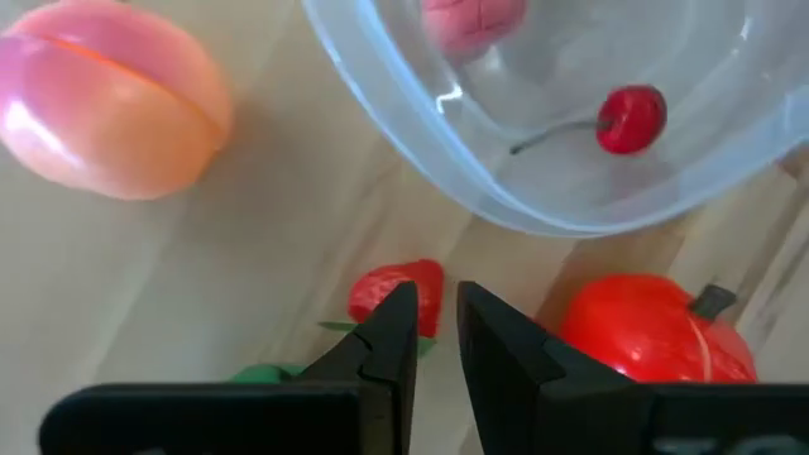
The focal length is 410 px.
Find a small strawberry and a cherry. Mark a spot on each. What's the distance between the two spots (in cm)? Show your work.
Small strawberry: at (430, 283), depth ≈ 13.7 cm
Cherry: at (631, 119), depth ≈ 14.4 cm
Difference in the image plane ≈ 9.2 cm
Depth difference = 14.4 − 13.7 = 0.7 cm
Total distance = √(difference in the image plane² + depth difference²) = √(9.2² + 0.7²) = 9.2 cm
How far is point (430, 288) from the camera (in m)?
0.136
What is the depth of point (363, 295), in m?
0.126
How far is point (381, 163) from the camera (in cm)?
14.6
